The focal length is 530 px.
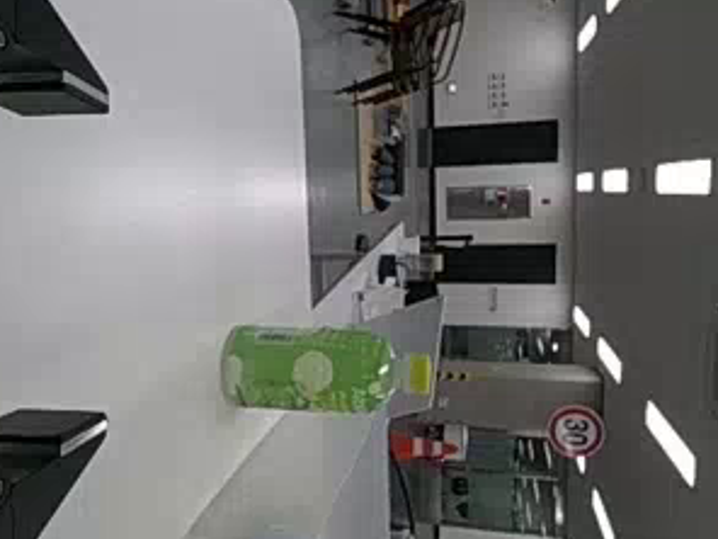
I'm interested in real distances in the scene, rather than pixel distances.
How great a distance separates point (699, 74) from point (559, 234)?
539.2 cm

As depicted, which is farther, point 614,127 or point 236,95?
point 614,127

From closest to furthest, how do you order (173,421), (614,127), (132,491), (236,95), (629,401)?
1. (132,491)
2. (173,421)
3. (236,95)
4. (629,401)
5. (614,127)

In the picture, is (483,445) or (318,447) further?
(483,445)

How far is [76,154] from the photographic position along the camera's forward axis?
24.5 centimetres

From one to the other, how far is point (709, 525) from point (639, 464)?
5.456ft

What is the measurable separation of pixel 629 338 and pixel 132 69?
6789 mm

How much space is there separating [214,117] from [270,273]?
159 millimetres

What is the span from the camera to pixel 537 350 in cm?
1002.2

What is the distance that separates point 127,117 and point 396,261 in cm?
141.6

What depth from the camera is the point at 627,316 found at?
20.502ft

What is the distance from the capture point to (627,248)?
6277 mm

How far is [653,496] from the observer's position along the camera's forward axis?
532.5cm

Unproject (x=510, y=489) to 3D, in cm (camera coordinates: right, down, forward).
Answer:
(281.2, 410.0, 989.3)

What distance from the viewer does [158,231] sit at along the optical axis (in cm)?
31.2

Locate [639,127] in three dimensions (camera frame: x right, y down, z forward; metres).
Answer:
(3.092, -1.575, 5.854)

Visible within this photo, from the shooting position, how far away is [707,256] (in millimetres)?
4205

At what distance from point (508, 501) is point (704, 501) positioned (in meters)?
6.21

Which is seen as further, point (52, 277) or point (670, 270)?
point (670, 270)

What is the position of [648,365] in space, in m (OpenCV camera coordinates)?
(2.986, 0.991, 5.500)

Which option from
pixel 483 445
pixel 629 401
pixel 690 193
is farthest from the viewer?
pixel 483 445

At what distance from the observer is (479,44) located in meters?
9.08

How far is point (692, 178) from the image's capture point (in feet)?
14.59
